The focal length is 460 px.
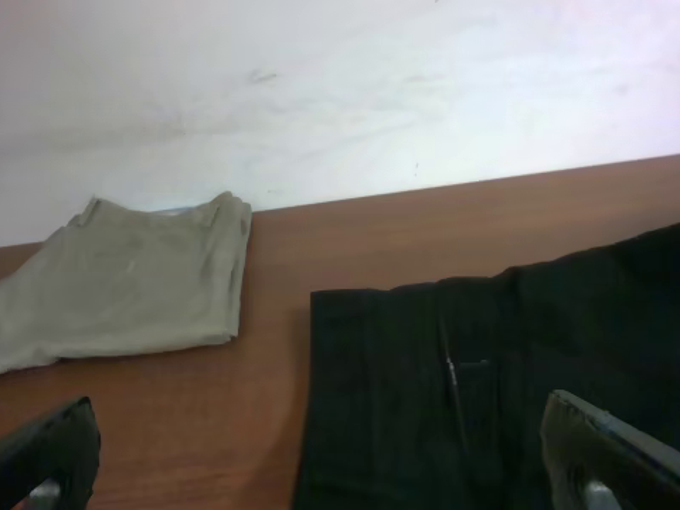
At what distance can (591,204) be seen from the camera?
53.9 cm

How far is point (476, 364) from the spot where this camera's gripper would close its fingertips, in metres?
0.26

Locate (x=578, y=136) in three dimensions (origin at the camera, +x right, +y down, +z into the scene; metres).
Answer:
(0.315, -0.156, 0.617)

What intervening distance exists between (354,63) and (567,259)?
1.055 feet

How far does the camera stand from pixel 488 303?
0.39 metres

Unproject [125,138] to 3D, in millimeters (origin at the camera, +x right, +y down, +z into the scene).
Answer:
(-268, -146, 563)

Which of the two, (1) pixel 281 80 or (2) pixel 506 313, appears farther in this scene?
(1) pixel 281 80

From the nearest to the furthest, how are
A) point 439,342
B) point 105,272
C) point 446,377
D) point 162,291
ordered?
1. point 446,377
2. point 439,342
3. point 162,291
4. point 105,272

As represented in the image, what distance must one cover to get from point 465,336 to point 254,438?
0.17 meters

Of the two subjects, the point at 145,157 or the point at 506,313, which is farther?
the point at 145,157

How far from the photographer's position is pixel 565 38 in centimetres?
55.3

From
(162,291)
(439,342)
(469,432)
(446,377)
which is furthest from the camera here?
(162,291)

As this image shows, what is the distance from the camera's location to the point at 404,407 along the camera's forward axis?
30.7cm

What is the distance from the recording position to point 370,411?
30.6 cm

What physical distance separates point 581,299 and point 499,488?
190 mm

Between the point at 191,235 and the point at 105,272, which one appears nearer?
the point at 105,272

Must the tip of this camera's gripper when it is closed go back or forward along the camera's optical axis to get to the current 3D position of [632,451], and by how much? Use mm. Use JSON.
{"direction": "back", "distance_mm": 25}

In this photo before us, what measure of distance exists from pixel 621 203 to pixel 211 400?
49.0 centimetres

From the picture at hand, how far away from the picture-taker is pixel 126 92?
53.6 cm

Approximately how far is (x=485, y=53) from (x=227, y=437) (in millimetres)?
505

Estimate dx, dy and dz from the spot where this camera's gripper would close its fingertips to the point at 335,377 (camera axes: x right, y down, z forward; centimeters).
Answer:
(0.1, 5.5, 24.0)

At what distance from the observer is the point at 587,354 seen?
33.4cm

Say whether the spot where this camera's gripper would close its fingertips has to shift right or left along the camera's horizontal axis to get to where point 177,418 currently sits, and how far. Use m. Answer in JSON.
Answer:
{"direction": "left", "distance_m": 0.110}

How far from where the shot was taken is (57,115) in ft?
1.78

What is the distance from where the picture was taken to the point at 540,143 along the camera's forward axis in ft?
2.03

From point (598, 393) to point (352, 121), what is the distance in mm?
406

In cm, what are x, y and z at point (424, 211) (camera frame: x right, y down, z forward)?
(10.3, -5.3, 57.1)
